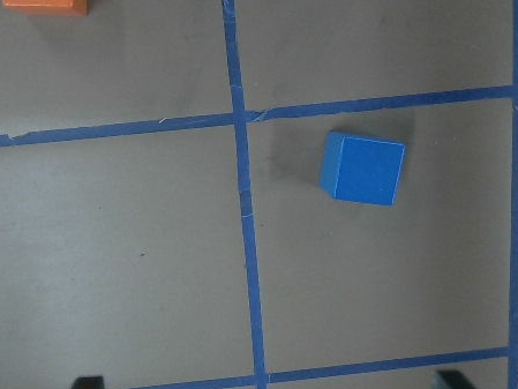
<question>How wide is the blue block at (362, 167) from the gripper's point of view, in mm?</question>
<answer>61 mm</answer>
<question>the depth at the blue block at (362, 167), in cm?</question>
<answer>40.9 cm</answer>
